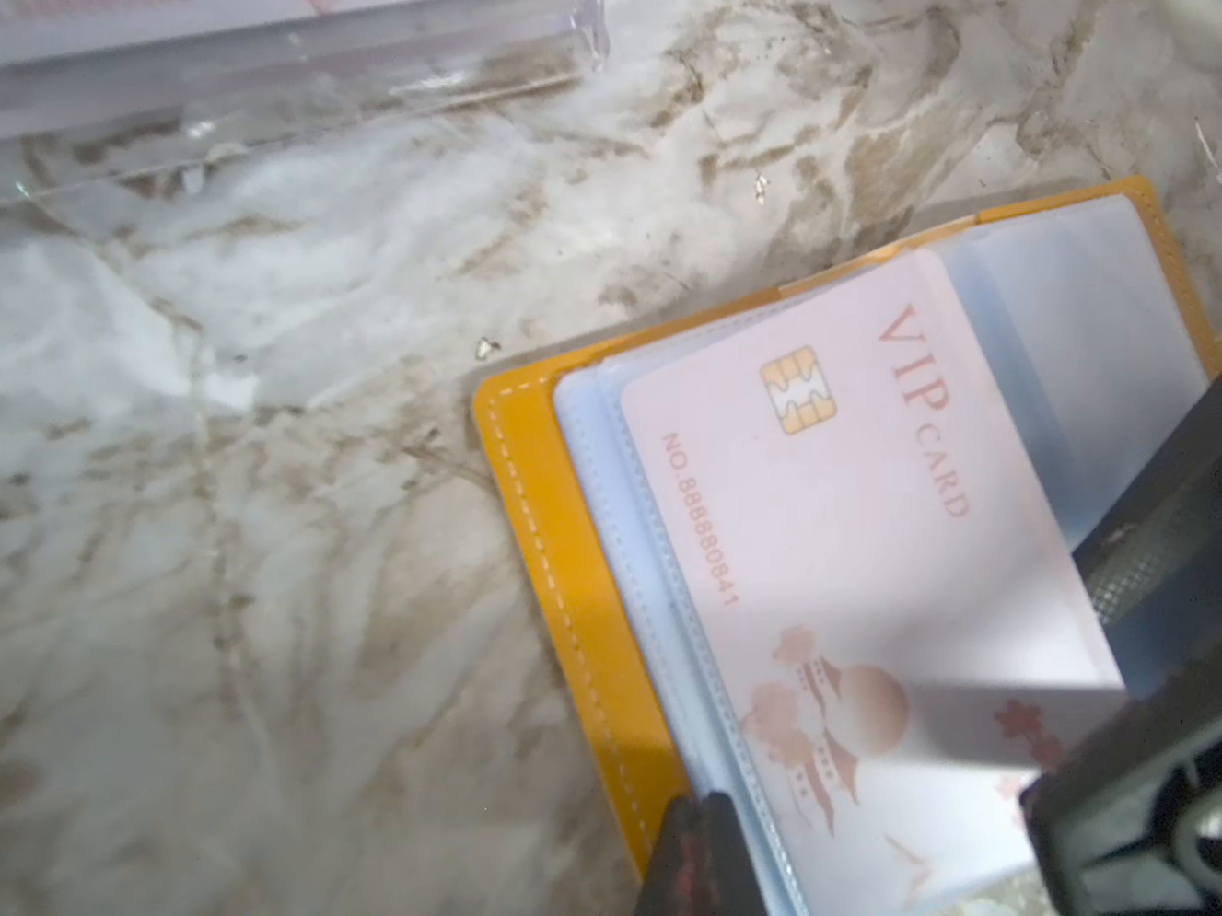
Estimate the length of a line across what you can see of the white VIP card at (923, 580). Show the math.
Actual size ≈ 5.3 cm
Edge pixels: (716, 669), (1055, 524)
Size in pixels = √((1055 - 716)² + (669 - 524)²) = 369 px
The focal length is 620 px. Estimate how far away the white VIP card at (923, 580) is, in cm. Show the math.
Depth = focal length × actual size / size in pixels = 620 × 5.3 / 369 = 8.9 cm
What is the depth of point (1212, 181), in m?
0.17
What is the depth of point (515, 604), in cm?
9.9
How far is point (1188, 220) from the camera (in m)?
0.17
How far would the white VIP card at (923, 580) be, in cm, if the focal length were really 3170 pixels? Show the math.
Depth = focal length × actual size / size in pixels = 3170 × 5.3 / 369 = 45.5 cm
